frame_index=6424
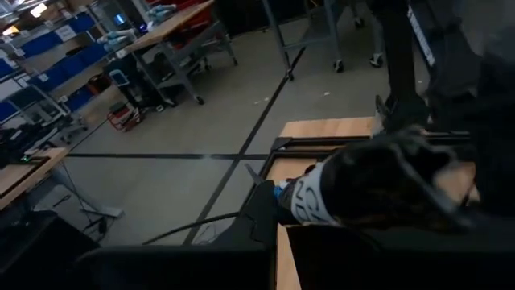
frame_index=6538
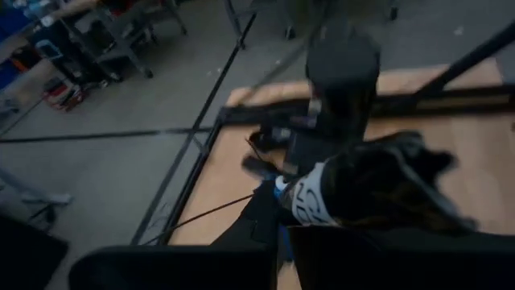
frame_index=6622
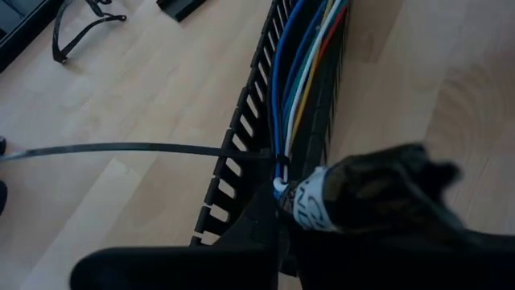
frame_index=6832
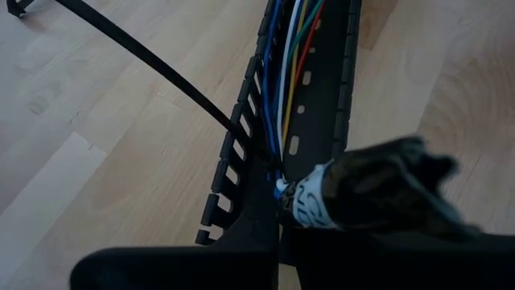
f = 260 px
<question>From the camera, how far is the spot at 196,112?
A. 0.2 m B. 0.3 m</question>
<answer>A</answer>
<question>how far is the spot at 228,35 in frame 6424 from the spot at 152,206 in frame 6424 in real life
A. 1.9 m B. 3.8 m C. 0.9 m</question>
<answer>B</answer>
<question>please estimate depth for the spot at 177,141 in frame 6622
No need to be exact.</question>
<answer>0.2 m</answer>
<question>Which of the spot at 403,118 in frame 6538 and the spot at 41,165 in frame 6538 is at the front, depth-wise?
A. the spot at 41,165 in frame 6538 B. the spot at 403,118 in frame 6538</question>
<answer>B</answer>
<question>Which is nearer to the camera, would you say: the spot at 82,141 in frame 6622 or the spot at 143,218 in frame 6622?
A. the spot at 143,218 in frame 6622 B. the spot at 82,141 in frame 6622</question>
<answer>A</answer>
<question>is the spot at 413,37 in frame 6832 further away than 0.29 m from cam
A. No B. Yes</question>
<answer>A</answer>
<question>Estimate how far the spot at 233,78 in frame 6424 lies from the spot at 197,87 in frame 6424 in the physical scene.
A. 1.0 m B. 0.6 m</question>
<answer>B</answer>
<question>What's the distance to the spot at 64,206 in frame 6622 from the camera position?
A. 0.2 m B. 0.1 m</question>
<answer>A</answer>
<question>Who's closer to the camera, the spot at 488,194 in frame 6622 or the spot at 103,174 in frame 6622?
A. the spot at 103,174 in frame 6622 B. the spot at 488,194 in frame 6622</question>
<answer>B</answer>
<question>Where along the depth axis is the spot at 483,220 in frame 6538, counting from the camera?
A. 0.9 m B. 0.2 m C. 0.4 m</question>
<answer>C</answer>
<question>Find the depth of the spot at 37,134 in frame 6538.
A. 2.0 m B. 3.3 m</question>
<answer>B</answer>
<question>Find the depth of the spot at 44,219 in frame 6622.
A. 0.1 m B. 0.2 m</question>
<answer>B</answer>
